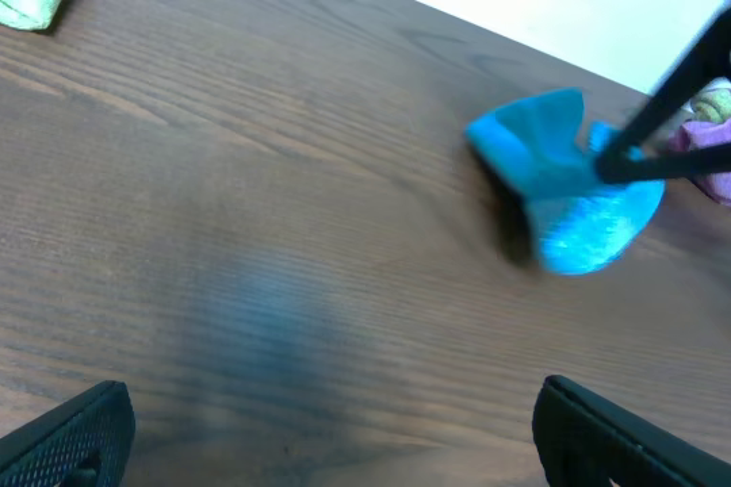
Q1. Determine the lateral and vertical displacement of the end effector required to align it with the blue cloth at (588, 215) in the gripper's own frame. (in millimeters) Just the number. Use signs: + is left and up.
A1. (-154, -25)

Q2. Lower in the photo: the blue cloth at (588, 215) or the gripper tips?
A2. The gripper tips.

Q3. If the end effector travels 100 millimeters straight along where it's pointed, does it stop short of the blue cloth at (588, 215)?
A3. Yes.

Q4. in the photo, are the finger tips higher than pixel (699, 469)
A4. Yes.

